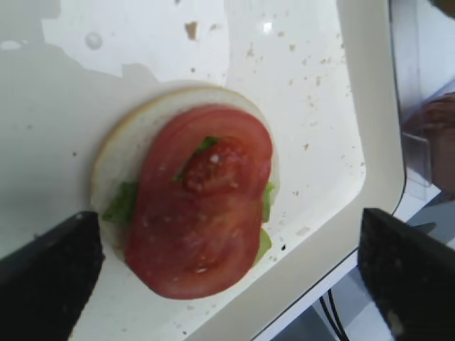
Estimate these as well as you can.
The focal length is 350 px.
* **true length of the tomato slice seen at (193, 244):** 0.088 m
* **the tomato slice seen at (193, 244) distance from lens:** 0.150 m
